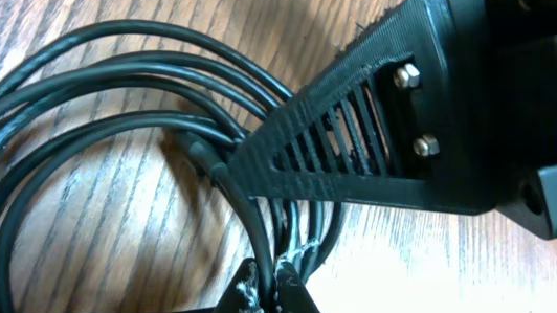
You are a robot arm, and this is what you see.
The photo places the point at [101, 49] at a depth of 13.7 centimeters.
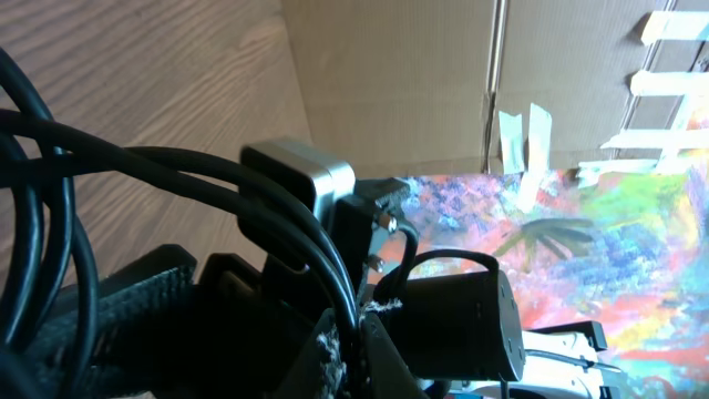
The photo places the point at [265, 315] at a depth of 14.2 centimeters.
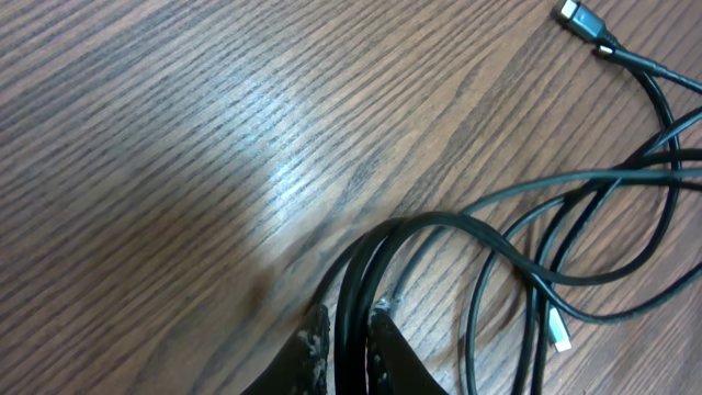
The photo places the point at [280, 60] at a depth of 14.5 centimeters.
